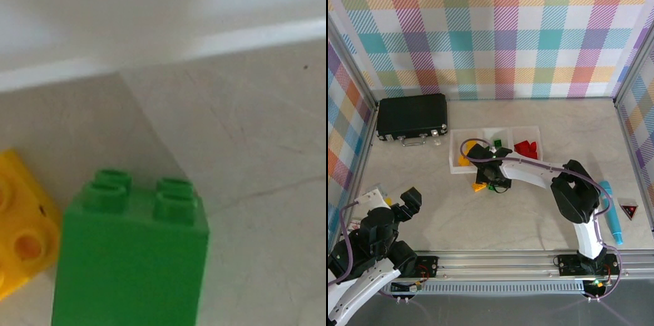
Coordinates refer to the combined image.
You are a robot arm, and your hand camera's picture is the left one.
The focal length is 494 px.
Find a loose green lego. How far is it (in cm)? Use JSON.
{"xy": [130, 285], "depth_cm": 10.5}
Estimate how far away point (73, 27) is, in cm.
8.9
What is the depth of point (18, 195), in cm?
12.7
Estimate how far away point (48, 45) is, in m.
0.092
